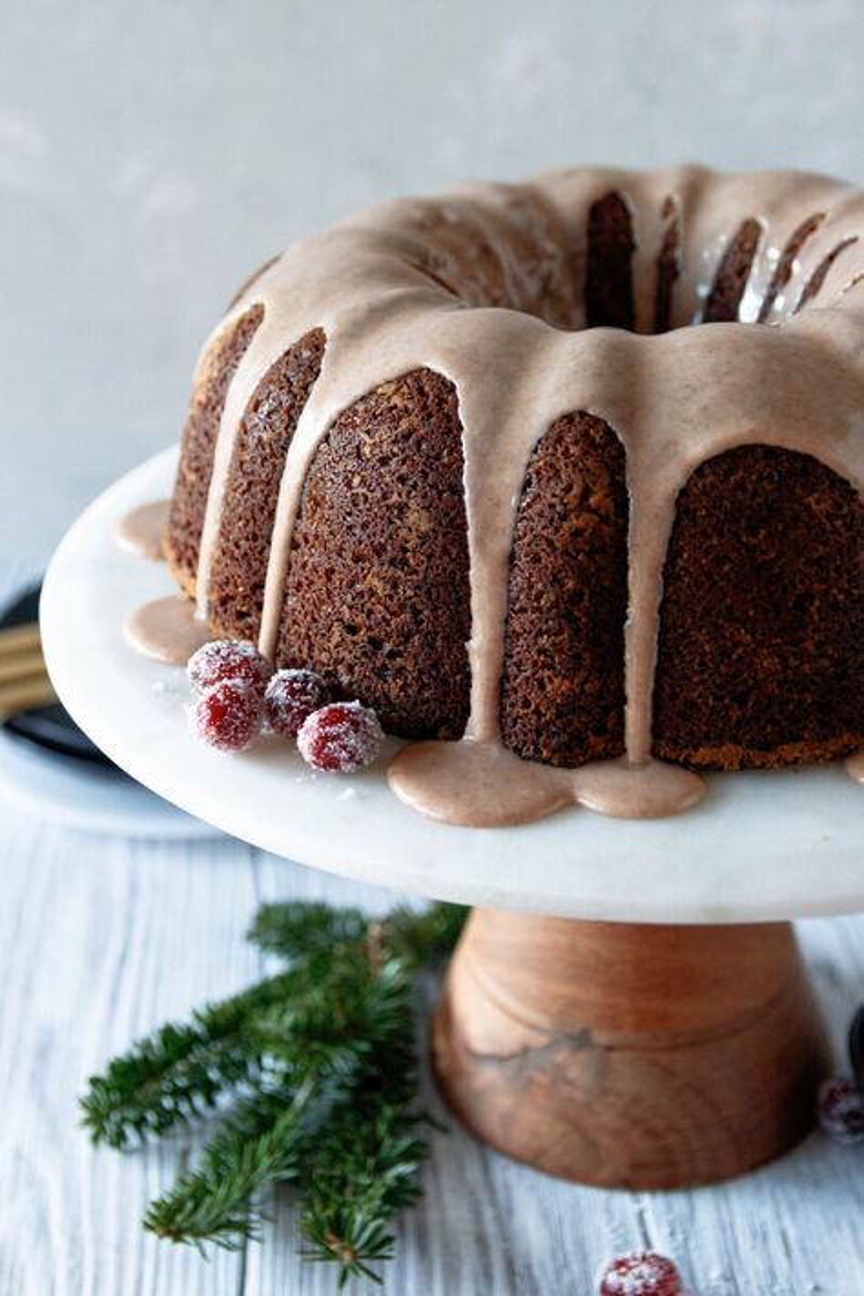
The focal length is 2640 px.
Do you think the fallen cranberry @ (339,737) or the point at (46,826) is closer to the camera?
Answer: fallen cranberry @ (339,737)
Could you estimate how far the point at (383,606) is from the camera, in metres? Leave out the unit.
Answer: 0.647
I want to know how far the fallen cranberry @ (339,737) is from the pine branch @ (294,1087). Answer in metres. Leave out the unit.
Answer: 0.139
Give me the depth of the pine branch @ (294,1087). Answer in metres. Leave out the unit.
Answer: 0.726
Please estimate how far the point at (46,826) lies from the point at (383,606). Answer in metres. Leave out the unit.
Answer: 0.249
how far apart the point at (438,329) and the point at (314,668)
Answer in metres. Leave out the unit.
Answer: 0.090
